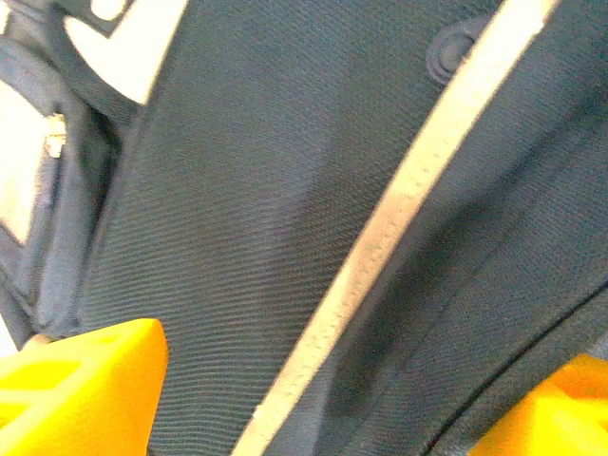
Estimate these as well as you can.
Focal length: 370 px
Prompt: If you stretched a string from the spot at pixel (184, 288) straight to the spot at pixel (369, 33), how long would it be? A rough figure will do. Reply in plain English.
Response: From the spot at pixel (184, 288) to the spot at pixel (369, 33) it is 10 centimeters.

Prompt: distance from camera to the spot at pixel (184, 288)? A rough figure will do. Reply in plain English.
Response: From where the picture was taken, the spot at pixel (184, 288) is about 14 centimeters away.

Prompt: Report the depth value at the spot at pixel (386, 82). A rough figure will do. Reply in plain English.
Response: Measured from the camera, the spot at pixel (386, 82) is 10 centimeters away.

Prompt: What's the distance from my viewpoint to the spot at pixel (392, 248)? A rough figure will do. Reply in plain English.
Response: The spot at pixel (392, 248) appears at a camera distance of 10 centimeters.

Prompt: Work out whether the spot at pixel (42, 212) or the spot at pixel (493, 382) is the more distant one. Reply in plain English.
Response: Out of the spot at pixel (42, 212) and the spot at pixel (493, 382), the one further from the camera is the spot at pixel (42, 212).

